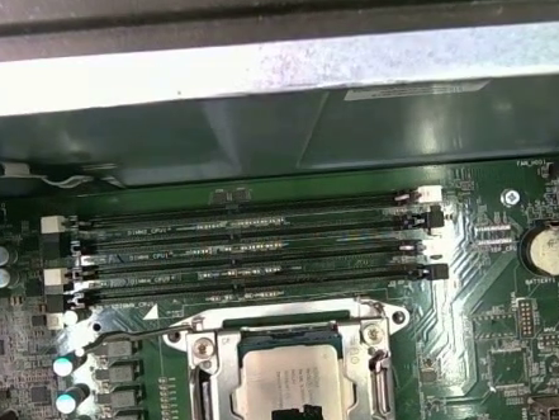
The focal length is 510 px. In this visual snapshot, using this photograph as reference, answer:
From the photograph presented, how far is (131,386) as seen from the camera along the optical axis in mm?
204

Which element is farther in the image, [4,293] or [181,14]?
[4,293]

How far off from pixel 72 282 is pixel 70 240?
0.055ft

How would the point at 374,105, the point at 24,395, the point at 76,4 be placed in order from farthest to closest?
1. the point at 24,395
2. the point at 374,105
3. the point at 76,4

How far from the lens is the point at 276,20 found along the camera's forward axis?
0.211 ft

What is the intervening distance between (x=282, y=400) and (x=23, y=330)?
112mm

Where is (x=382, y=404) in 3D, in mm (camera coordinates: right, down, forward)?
(42, 79, 202)

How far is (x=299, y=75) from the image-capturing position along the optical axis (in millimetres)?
64

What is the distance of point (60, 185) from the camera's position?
7.54 inches

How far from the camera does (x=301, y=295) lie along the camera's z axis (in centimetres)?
20.9

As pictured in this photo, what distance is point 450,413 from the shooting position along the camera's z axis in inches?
8.24

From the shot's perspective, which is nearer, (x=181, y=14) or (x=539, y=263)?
(x=181, y=14)

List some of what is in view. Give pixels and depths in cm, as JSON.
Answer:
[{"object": "cpu", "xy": [295, 386], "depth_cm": 19.9}]

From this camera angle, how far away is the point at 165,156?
164 mm

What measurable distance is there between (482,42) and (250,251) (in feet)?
0.505

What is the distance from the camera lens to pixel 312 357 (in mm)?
200

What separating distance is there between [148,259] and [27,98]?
151 millimetres

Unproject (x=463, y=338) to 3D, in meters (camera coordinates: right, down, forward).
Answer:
(0.078, 0.054, 0.212)
